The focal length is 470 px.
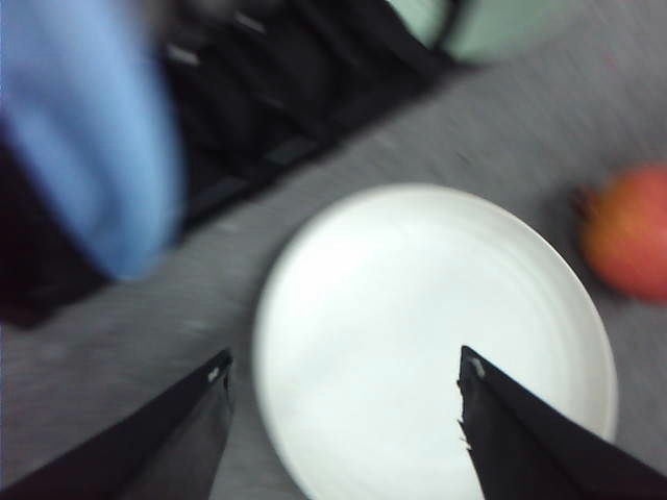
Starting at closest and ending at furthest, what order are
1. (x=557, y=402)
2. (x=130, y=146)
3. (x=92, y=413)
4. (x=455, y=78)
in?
1. (x=130, y=146)
2. (x=92, y=413)
3. (x=557, y=402)
4. (x=455, y=78)

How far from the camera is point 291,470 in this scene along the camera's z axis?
249 millimetres

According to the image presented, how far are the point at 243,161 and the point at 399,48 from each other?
0.138 m

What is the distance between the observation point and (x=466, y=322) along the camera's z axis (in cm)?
30.2

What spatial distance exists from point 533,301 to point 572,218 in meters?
0.074

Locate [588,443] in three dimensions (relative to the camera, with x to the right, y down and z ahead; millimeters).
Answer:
(42, 34, 83)

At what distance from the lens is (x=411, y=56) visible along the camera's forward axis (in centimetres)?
32.9

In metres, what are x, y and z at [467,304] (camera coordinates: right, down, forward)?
(0.078, 0.036, 0.305)

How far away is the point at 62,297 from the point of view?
27.3 cm

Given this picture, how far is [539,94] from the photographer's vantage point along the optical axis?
36.5 cm

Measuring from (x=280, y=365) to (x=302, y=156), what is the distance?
136 mm

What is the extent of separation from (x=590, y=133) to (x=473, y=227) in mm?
134

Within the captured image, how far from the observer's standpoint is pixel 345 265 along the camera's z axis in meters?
0.300

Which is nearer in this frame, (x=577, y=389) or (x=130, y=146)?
(x=130, y=146)

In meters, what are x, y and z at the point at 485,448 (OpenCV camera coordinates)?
(0.030, 0.044, 0.105)

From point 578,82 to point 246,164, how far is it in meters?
0.267

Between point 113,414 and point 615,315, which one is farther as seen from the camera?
point 615,315

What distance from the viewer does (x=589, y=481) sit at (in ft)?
0.236

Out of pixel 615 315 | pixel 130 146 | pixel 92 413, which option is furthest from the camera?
pixel 615 315

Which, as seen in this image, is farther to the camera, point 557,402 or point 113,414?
point 557,402

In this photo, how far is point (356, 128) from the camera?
0.334 meters

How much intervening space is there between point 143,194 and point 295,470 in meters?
0.164

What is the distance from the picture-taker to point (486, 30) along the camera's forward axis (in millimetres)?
312
